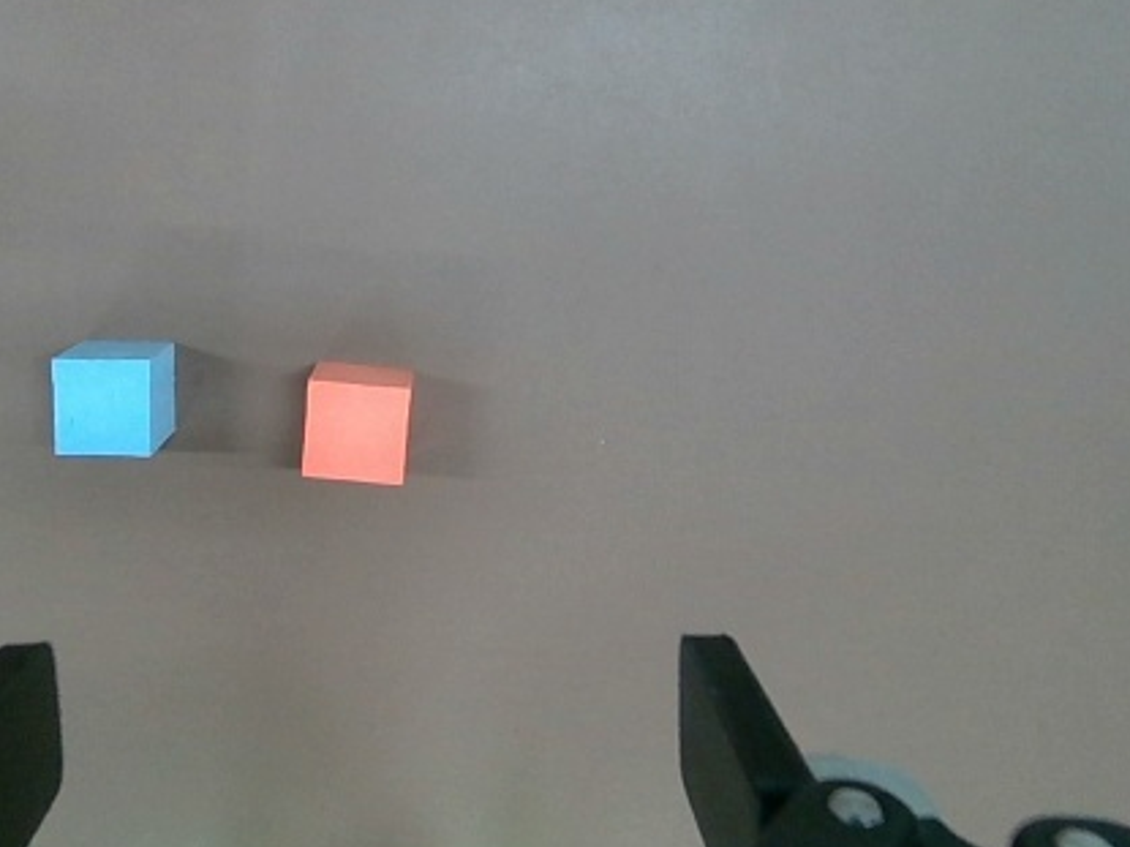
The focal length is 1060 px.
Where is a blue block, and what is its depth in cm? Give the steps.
Location: (115, 407)
Edges: (55, 398), (175, 398)
Span in pixels = 175 - 55 = 120 px
Real span ≈ 7.2 cm
Depth = focal length · real span / span in pixels = 1060 · 7.2 / 120 = 63.6 cm
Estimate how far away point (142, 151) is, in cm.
67.1
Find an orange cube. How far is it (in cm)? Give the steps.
Location: (358, 404)
Edges: (353, 479), (362, 365)
Span in pixels = √((362 - 353)² + (479 - 365)²) = 114 px
Real span ≈ 7.0 cm
Depth = focal length · real span / span in pixels = 1060 · 7.0 / 114 = 65.1 cm
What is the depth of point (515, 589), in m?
0.70
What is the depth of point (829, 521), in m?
0.70
